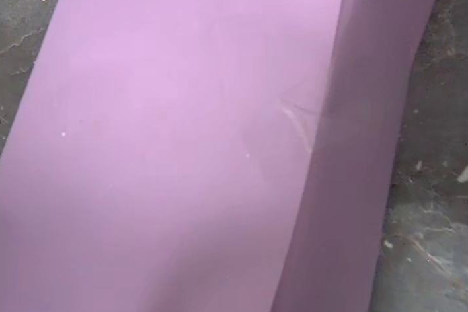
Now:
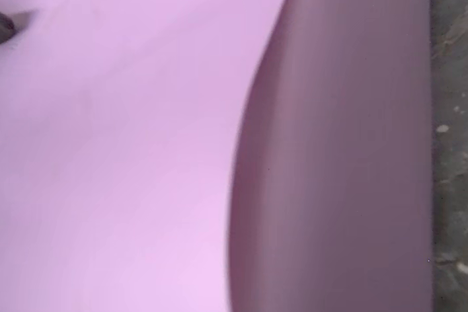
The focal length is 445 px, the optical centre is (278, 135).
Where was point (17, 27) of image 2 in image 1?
moved
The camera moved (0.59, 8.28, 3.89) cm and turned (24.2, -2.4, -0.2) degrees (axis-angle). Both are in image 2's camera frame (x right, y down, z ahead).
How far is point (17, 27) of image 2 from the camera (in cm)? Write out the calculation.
In image 1: it moved, so can't triangulate
Depth by eye ~ 13.2 cm
